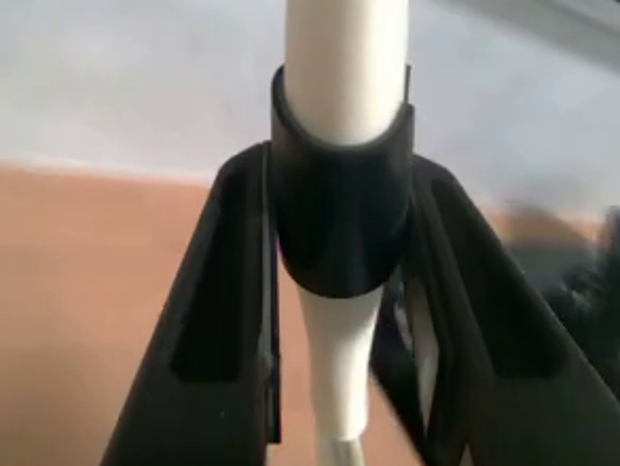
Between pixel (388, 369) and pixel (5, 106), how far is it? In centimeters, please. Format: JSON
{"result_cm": 43}
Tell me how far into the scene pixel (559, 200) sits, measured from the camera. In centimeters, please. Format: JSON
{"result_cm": 128}
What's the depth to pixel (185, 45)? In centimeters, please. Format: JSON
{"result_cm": 64}
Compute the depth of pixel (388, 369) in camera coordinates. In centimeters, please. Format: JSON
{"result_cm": 69}
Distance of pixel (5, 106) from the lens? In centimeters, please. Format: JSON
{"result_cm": 60}
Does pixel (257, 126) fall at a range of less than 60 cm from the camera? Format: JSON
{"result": false}
